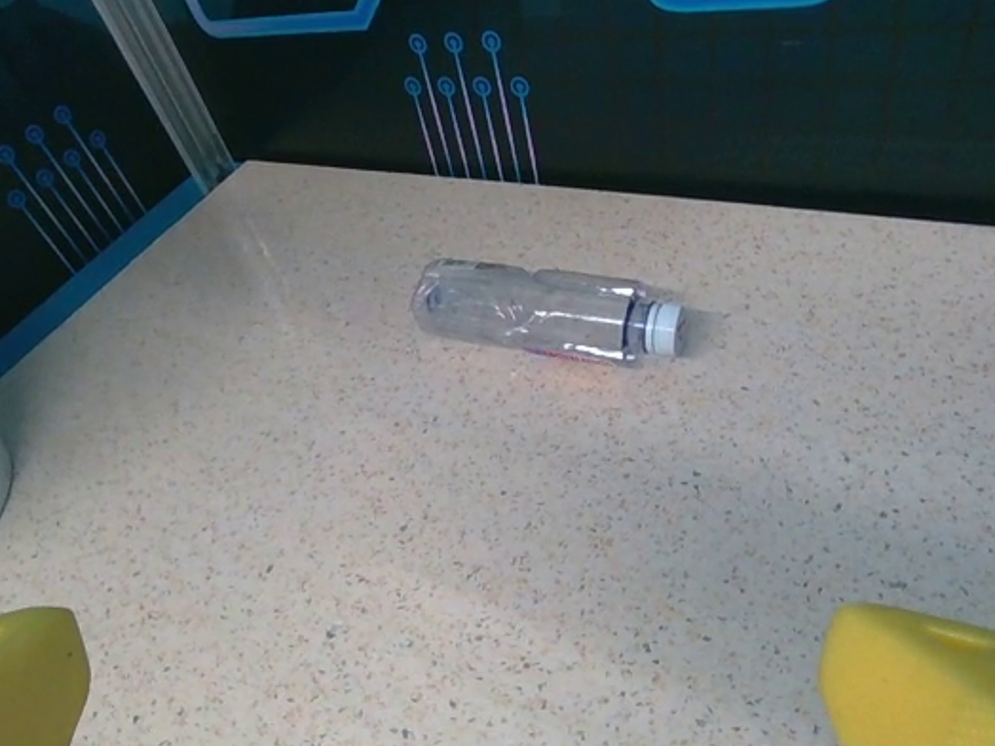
Input: What side-to-side motion aligns the claw with the bottle located at (x=553, y=312)?
[A] 7.0 cm to the left [B] 7.0 cm to the right
Output: [B]
Input: Is the bottle located at (x=553, y=312) still farther away than 92 cm along the line the tool tip is pointing?
[A] No [B] Yes
Output: [A]
